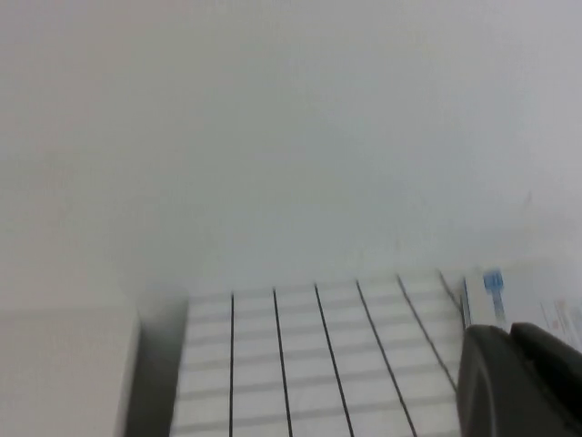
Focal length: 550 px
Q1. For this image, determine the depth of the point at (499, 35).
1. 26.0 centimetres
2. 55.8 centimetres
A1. 2. 55.8 centimetres

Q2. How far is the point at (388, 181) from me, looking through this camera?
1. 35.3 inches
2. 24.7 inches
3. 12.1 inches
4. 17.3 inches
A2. 2. 24.7 inches

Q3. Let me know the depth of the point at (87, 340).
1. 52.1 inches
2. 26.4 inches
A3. 2. 26.4 inches

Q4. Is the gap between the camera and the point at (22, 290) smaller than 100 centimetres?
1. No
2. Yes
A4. 2. Yes

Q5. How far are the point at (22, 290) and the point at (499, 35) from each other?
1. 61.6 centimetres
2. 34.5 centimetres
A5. 1. 61.6 centimetres

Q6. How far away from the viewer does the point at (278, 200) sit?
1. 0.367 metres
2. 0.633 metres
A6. 2. 0.633 metres

